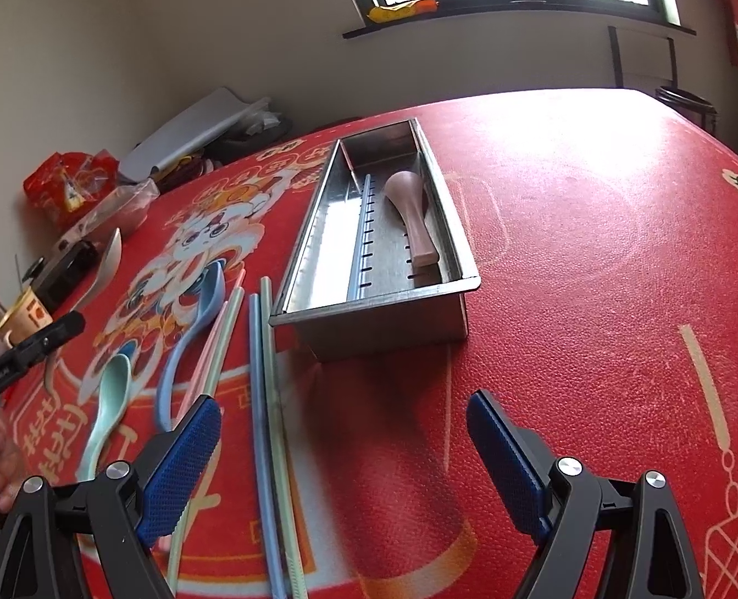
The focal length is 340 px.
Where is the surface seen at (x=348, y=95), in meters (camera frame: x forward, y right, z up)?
(1.131, -0.062, 0.782)

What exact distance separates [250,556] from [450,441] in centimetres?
10.1

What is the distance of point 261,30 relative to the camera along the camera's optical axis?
949 mm

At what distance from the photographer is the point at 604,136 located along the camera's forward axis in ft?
0.930

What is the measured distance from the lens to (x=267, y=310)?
22.0 cm

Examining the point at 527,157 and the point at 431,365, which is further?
the point at 527,157

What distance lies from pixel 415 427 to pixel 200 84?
5.100 feet

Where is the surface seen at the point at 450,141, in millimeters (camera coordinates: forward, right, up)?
(361, 98, 184)

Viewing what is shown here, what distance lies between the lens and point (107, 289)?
1.297ft

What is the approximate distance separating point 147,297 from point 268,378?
0.239 metres

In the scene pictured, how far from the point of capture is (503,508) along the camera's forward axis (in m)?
0.103

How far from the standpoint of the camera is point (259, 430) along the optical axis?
6.11 inches

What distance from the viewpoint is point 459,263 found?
0.147 metres

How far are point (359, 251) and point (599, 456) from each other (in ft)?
0.652

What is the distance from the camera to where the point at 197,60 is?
1.025 m

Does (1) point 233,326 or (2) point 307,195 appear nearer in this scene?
(1) point 233,326

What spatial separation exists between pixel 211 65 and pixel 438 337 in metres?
1.485

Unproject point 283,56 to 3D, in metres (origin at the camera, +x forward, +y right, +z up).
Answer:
(1.031, -0.301, 0.938)

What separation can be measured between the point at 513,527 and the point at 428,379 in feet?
0.261

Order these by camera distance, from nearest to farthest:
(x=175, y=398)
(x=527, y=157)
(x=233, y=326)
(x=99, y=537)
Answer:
(x=99, y=537), (x=175, y=398), (x=233, y=326), (x=527, y=157)

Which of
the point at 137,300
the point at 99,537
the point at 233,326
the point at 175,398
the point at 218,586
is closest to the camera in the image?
the point at 99,537

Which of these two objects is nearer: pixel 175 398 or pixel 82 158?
pixel 175 398

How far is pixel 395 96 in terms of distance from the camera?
1.114 metres
